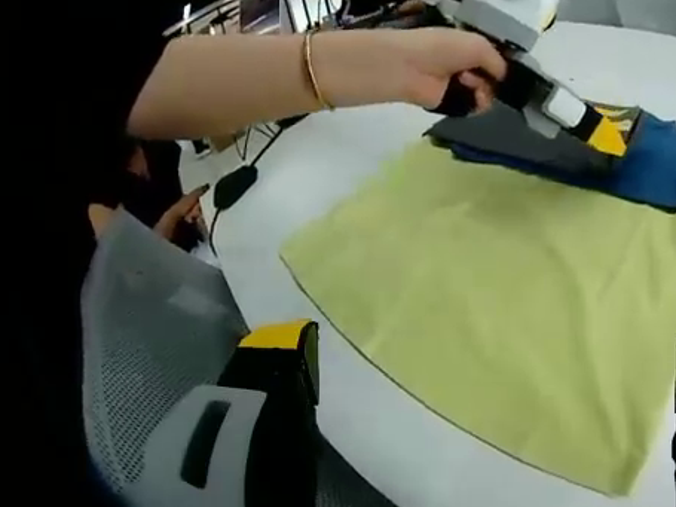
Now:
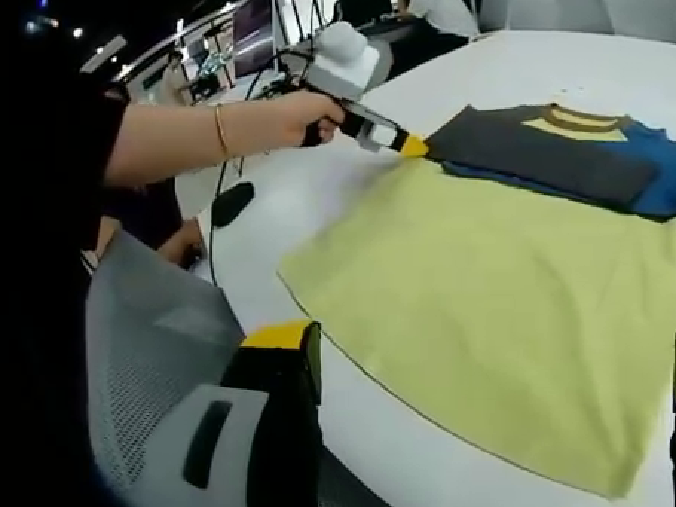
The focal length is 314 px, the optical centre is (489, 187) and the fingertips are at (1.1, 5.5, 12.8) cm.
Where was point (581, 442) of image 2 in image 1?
[583, 437]
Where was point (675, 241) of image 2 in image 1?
out of view
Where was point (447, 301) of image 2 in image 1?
[452, 286]
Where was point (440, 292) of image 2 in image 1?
[445, 276]
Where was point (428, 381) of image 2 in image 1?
[430, 368]
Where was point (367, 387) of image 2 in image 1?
[367, 372]
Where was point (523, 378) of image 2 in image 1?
[526, 368]
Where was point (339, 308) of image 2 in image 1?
[342, 291]
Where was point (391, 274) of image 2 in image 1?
[396, 257]
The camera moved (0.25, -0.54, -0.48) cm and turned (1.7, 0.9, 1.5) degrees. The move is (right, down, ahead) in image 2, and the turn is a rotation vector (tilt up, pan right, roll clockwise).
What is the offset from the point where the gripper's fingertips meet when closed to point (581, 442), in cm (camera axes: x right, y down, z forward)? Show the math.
In image 1: (583, 437)
Lens distortion: too large to triangulate
Depth ≈ 13.5 cm
Right of the camera ≈ 5.4 cm
Down from the camera ≈ 15.1 cm
From the fingertips = (right, down, depth) - fingertips = (5.4, 15.1, 13.5) - (1.1, 5.5, 12.8) = (4.3, 9.6, 0.7) cm
Between the fingers? no
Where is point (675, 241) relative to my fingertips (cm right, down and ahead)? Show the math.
In image 1: out of view, so can't triangulate
Depth ≈ 24.4 cm
Right of the camera ≈ 16.6 cm
Down from the camera ≈ 4.8 cm
From the fingertips = (right, down, depth) - fingertips = (16.6, 4.8, 24.4) - (1.1, 5.5, 12.8) = (15.5, -0.7, 11.6) cm
Between the fingers? no
